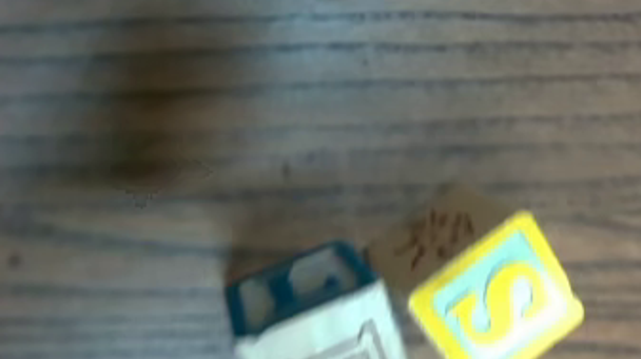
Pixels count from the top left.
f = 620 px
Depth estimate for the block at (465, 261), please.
4.7 inches.
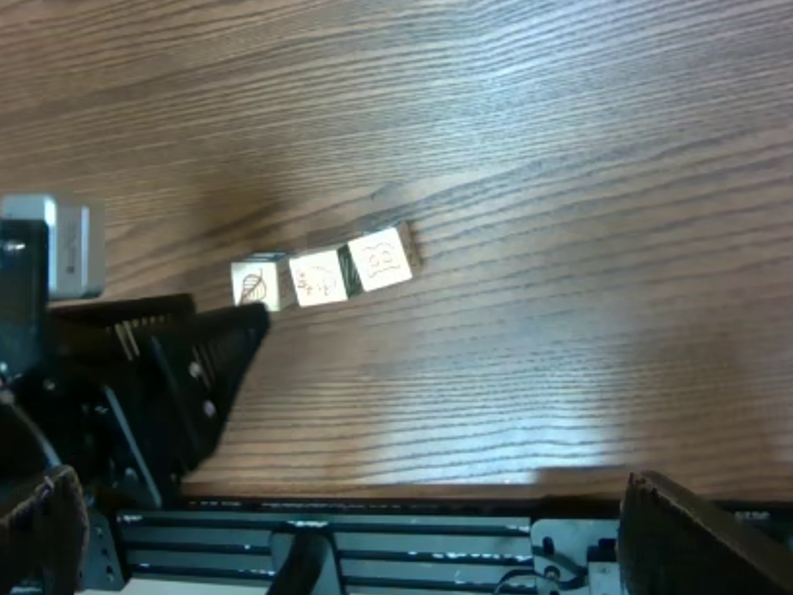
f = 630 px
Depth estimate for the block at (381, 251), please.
13.9 inches.
